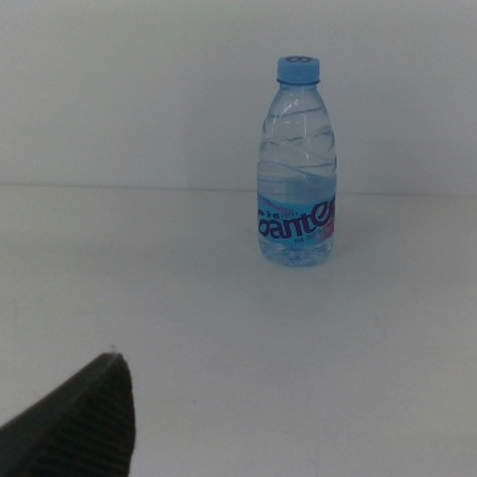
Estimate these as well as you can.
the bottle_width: 6.3 cm
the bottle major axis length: 16.9 cm
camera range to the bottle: 47.4 cm
